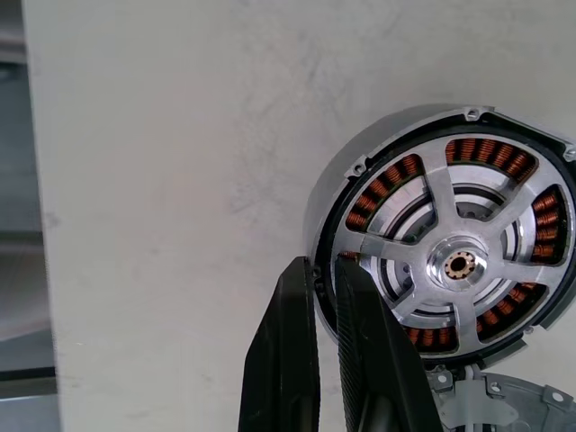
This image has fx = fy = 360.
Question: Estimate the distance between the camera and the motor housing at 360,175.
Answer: 3.8 inches

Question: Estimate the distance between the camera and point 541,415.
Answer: 4.1 inches

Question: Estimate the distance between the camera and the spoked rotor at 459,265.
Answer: 3.9 inches

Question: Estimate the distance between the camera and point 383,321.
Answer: 2.8 inches

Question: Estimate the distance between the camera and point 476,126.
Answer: 3.7 inches

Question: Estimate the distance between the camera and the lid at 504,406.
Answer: 4.1 inches

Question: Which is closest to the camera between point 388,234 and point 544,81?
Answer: point 388,234

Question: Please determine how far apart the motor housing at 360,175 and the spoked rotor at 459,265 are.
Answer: 1.5 inches

